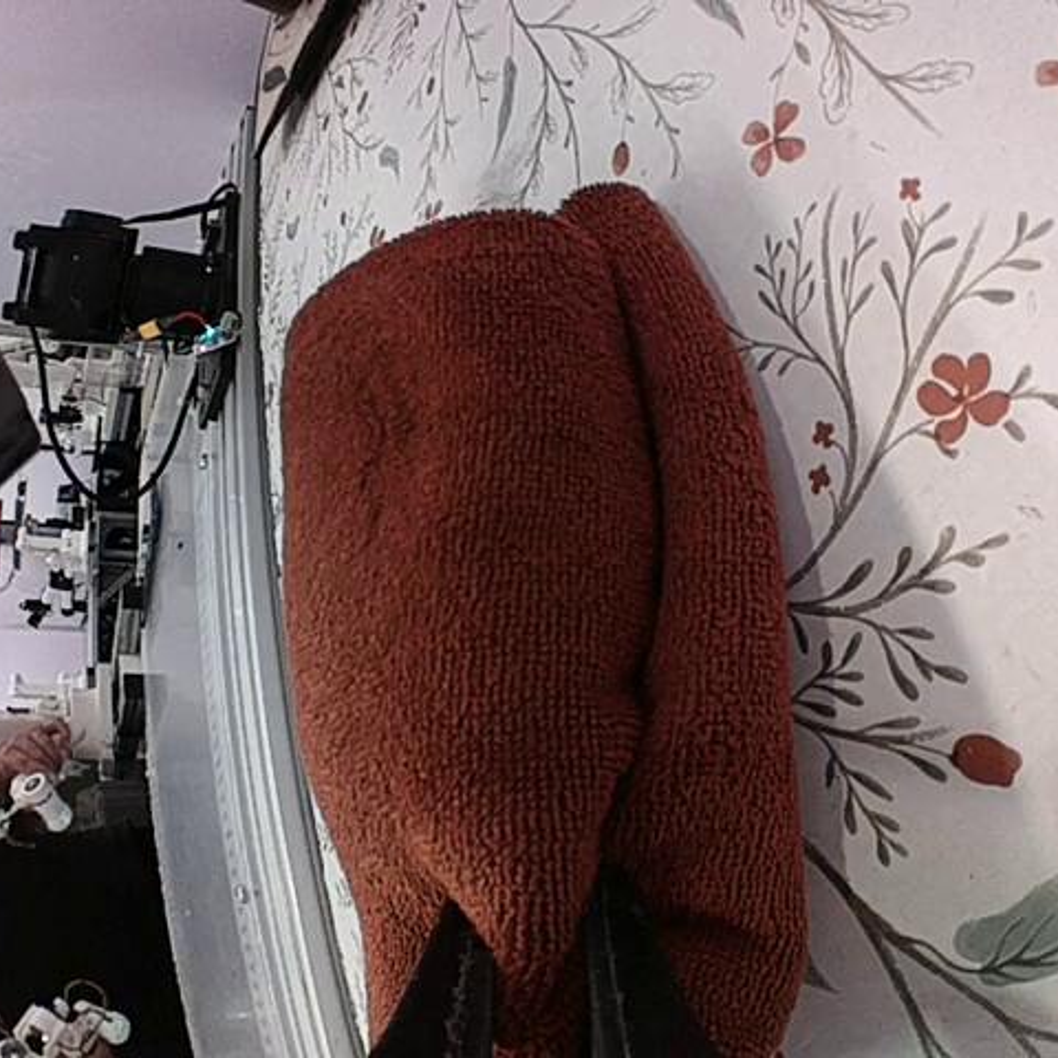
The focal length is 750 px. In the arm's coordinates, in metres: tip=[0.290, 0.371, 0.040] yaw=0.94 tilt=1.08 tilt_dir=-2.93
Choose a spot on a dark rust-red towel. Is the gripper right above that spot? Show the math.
Dark rust-red towel: at (536, 583)
Spot straight below the gripper: (542, 906)
Gap right in the image ≈ 0.006 m
Gap up in the image ≈ 0.044 m
Image right, in the arm's axes = (cos(yaw), sin(yaw)) = (cos(0.94), sin(0.94)) = (0.590, 0.808)
Image up, in the arm's axes = (-sin(yaw), cos(yaw)) = (-0.808, 0.590)
Move = gap right × image right + gap up × image up = 0.006 × (0.590, 0.808) + 0.044 × (-0.808, 0.590) = (-0.032, 0.031) m
Target = tip + move = (0.290, 0.371) + (-0.032, 0.031) = (0.258, 0.402) m
Distance to move = √((-0.032)² + 0.031²) = 0.045 m
Lined up (within 0.02 m)? 0.045 ≥ 0.02, so no
